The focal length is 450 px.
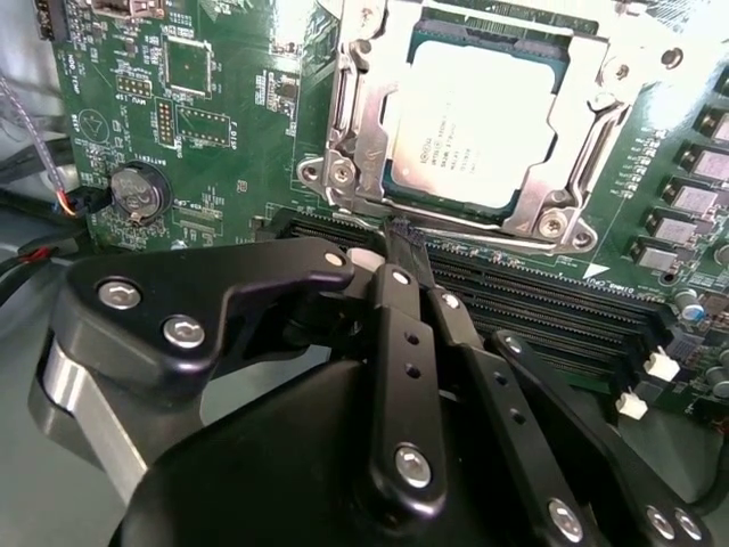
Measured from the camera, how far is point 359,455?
68 millimetres

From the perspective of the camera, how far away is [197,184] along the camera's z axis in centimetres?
17.0

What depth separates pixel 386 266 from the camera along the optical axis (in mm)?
122

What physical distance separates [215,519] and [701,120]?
150 millimetres

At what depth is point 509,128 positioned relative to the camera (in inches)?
5.07

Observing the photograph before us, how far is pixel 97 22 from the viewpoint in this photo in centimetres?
14.6

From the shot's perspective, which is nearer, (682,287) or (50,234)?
(682,287)

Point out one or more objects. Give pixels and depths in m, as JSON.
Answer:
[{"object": "cpu cover", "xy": [584, 119], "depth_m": 0.124}, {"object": "green circuit board", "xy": [251, 125], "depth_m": 0.153}, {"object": "round coin battery", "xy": [137, 193], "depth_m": 0.170}]

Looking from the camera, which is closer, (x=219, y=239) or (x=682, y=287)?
(x=682, y=287)

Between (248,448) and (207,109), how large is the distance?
0.408ft

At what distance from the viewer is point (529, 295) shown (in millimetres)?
162

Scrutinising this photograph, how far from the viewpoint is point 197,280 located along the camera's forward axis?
0.280 ft

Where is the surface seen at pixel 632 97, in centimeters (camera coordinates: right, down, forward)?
(7.3, -4.7, 12.1)

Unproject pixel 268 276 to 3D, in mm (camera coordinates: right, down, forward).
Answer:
(-20, 1, 97)

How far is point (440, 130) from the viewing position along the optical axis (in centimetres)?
13.3

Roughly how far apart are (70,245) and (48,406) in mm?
135

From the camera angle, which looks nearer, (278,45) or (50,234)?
(278,45)

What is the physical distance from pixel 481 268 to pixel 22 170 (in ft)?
0.662
